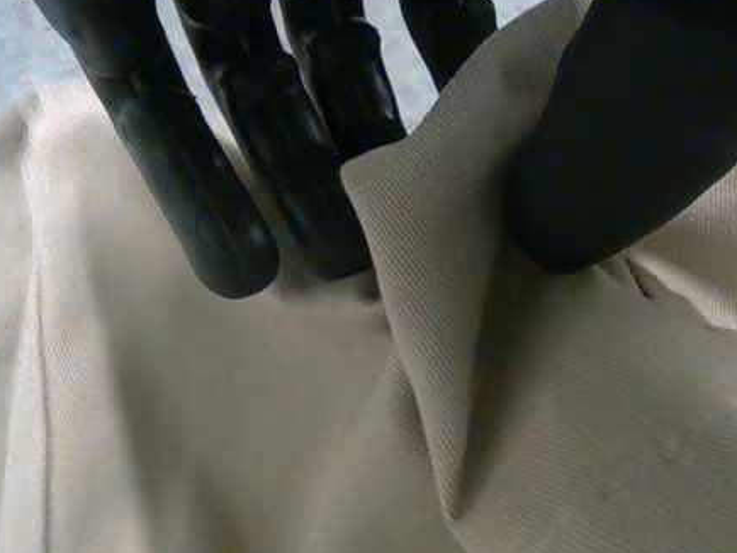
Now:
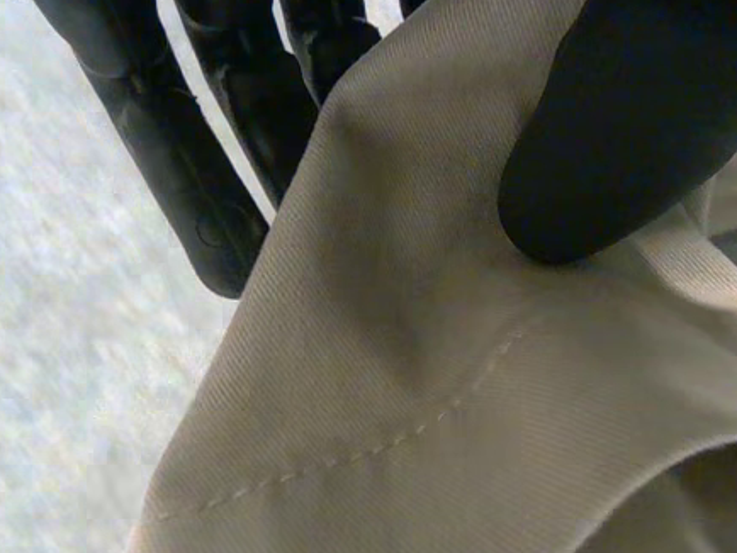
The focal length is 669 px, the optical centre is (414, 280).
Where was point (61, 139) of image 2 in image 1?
out of view
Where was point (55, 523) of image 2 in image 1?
out of view
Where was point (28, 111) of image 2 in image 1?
out of view
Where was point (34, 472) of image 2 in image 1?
out of view
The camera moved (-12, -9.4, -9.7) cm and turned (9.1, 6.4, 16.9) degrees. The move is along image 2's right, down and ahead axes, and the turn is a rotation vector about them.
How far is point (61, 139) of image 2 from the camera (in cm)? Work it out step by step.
In image 1: out of view, so can't triangulate
Depth ~ 61.6 cm
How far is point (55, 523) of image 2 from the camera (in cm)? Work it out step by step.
In image 1: out of view, so can't triangulate
Depth ~ 62.7 cm
